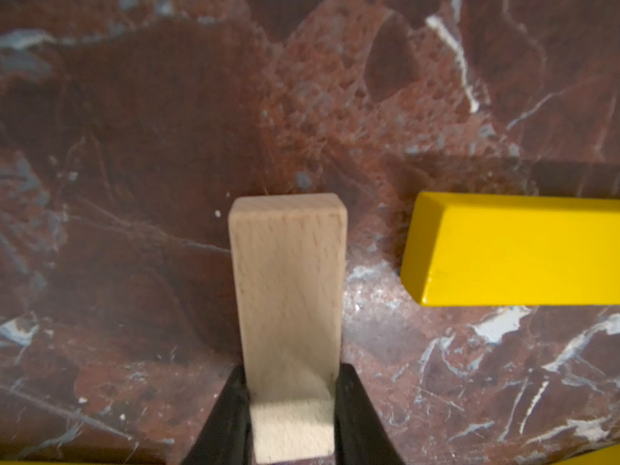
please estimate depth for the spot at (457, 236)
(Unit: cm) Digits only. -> 7.3
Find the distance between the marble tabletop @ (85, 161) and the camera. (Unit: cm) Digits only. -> 6.7
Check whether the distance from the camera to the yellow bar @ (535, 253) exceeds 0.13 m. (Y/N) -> N
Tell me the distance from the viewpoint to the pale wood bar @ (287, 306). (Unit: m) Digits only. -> 0.071
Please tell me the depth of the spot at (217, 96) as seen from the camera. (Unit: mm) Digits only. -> 66
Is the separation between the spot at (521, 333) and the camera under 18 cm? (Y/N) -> Y
